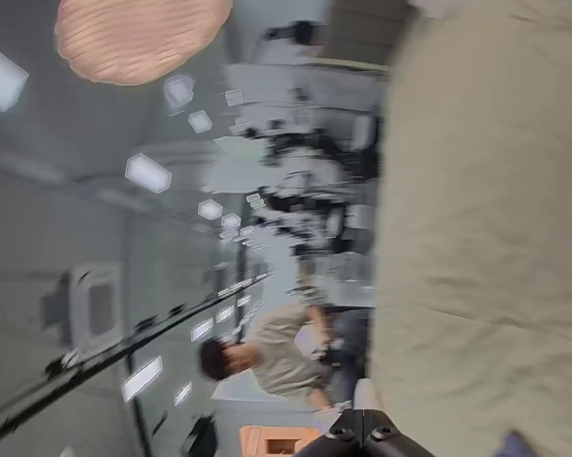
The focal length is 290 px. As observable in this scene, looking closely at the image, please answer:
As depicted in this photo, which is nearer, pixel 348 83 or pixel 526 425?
pixel 526 425

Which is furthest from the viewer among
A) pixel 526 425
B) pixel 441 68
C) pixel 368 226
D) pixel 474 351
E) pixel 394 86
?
pixel 368 226

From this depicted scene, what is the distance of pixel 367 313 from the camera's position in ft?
4.048

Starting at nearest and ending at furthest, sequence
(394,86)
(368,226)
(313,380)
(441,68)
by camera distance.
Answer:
(441,68) → (394,86) → (313,380) → (368,226)

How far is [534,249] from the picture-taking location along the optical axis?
9.99 inches

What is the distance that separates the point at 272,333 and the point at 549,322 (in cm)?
140.6

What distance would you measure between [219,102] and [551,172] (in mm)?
3781

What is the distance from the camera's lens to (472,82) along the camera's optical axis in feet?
1.245

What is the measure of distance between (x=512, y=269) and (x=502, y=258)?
25mm

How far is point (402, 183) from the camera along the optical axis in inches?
27.79

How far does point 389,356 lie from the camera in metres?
0.799

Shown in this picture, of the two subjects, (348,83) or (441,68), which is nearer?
(441,68)

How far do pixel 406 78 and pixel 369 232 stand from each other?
2374 mm

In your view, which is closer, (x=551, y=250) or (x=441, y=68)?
(x=551, y=250)

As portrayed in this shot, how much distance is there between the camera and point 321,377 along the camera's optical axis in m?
1.434

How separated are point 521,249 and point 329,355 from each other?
1.309 meters

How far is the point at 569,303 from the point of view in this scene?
0.189 meters

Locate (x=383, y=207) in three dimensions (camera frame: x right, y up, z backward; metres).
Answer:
(0.303, 0.073, -0.881)

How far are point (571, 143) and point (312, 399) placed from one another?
1630 mm

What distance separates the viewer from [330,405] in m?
1.367

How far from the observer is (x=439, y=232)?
50.7cm

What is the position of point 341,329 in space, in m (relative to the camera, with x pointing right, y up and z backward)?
(0.250, -0.472, -1.267)

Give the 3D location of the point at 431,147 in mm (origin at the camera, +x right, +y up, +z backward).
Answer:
(289, 183, -538)
